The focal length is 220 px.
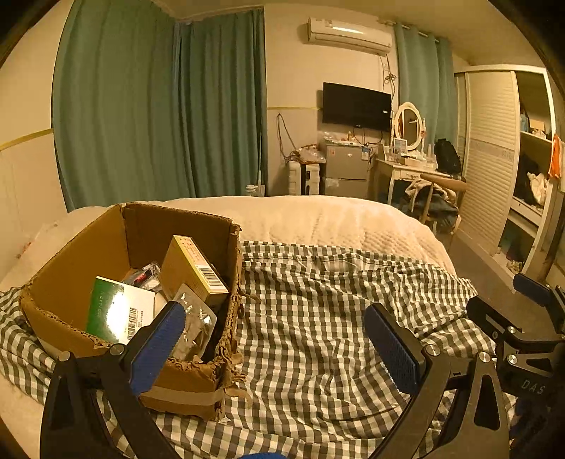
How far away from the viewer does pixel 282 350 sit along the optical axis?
305 millimetres

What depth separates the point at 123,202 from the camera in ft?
3.903

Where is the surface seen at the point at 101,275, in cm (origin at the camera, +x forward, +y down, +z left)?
(26.7, 5.5, 27.9)

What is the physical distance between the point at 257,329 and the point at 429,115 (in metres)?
2.650

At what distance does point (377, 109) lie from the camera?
67.44 inches

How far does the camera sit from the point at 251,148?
2.106 m

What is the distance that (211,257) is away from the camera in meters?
0.369

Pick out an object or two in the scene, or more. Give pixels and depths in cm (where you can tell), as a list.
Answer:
- cream quilt (318, 219): 51.8 cm
- open cardboard box (78, 254)
- green-and-white box (117, 311): 17.0 cm
- wardrobe (494, 159)
- tan box (194, 268): 21.6 cm
- silver blister pack (198, 318): 18.7 cm

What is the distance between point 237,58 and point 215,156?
44.49 inches

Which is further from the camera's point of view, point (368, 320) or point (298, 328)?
point (298, 328)

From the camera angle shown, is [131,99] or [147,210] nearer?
[147,210]

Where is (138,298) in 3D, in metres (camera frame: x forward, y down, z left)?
(0.195, 0.061, 0.145)

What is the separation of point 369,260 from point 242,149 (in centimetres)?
203.5

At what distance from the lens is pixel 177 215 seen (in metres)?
0.337

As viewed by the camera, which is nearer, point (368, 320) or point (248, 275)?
point (368, 320)

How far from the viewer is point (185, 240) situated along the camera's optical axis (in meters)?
0.254

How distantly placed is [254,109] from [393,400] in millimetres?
2324

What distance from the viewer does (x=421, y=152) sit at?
180.9 centimetres
